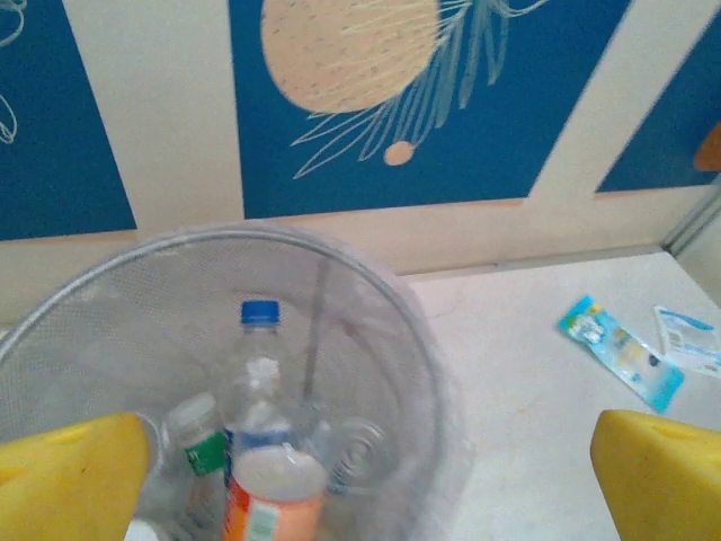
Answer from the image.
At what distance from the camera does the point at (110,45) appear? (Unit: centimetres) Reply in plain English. The point at (110,45) sits about 36.9 cm away.
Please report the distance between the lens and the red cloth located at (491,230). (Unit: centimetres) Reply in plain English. I don't see any red cloth in this image.
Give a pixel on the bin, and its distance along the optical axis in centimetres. (389,373), 31.9 cm
